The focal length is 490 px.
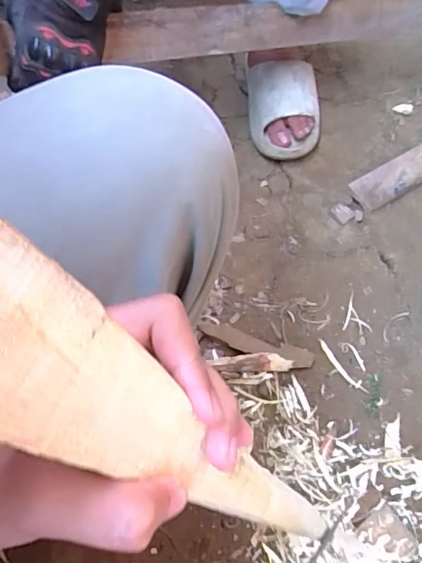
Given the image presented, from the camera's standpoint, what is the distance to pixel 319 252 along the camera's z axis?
767mm

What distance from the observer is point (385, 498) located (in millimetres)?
569

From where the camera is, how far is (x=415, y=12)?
76.3 cm

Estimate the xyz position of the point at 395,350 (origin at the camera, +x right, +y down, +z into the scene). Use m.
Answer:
(0.263, 0.098, 0.694)

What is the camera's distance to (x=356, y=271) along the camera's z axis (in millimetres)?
751

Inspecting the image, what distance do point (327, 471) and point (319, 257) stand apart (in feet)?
1.051

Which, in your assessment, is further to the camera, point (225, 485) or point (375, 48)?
point (375, 48)

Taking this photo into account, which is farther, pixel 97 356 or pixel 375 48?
pixel 375 48

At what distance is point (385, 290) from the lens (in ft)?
2.430

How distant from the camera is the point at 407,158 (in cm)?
81.9

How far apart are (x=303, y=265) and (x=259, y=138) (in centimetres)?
23.3

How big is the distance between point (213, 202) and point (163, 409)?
10.5 cm

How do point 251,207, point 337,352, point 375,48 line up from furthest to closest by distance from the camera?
point 375,48 → point 251,207 → point 337,352

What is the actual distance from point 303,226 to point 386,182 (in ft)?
0.531

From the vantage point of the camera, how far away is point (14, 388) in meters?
0.123

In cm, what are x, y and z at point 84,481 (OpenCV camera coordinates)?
(-4.1, 6.5, 16.0)

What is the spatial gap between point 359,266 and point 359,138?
0.805ft

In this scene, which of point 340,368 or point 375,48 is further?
point 375,48

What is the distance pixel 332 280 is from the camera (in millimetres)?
743

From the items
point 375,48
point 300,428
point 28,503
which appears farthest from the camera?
point 375,48

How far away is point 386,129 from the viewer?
0.862 metres

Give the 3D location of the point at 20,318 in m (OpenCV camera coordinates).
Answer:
(-0.047, 0.009, 0.121)

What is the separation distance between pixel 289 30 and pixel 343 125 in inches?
8.70
